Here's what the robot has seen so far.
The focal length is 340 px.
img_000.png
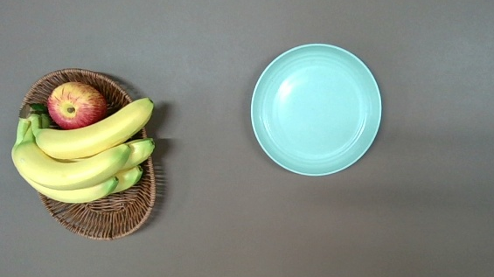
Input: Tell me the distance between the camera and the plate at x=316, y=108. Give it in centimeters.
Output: about 53.5 cm
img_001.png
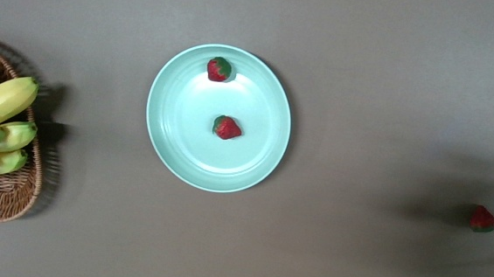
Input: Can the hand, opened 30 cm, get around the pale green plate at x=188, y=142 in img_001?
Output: yes
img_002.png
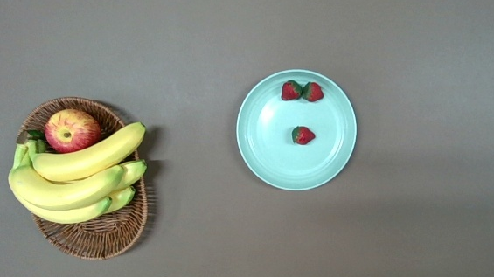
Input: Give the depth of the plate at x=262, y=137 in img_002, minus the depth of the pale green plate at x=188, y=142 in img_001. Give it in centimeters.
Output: 9.4 cm
